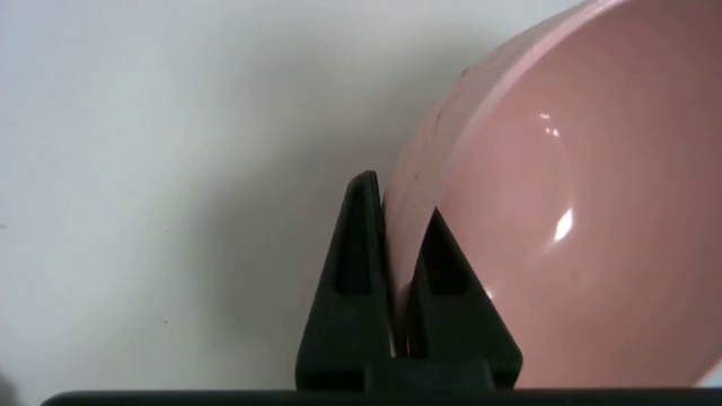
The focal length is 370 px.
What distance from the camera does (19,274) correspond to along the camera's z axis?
5.31 inches

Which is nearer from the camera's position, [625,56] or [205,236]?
[625,56]

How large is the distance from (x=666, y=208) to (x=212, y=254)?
18.2 cm

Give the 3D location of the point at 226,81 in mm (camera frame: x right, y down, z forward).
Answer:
(-60, -58, 169)

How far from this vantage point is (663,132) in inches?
5.12

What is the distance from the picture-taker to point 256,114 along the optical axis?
17.1cm

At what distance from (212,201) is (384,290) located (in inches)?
4.24

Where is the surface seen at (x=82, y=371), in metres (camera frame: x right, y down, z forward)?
(-0.101, 0.060, 0.136)

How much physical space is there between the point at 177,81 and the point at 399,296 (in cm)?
14.3

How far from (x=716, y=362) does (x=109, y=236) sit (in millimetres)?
229

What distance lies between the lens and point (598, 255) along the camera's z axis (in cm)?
15.3

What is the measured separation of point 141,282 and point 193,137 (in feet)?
0.21

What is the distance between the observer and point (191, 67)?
16.6cm

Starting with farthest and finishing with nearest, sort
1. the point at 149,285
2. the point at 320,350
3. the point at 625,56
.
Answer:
the point at 149,285 > the point at 625,56 > the point at 320,350

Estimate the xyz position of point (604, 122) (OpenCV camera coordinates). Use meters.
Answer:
(0.091, -0.031, 0.135)

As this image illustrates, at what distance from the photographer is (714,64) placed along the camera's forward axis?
0.11 m

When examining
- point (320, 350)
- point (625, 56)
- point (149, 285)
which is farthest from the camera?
point (149, 285)

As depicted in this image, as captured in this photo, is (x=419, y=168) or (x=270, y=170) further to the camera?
(x=270, y=170)

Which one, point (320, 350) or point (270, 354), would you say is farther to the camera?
point (270, 354)

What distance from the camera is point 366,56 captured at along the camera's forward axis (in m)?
0.18

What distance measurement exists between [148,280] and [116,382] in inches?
1.54

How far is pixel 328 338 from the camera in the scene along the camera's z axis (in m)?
0.07

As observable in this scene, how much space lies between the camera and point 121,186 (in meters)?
0.15
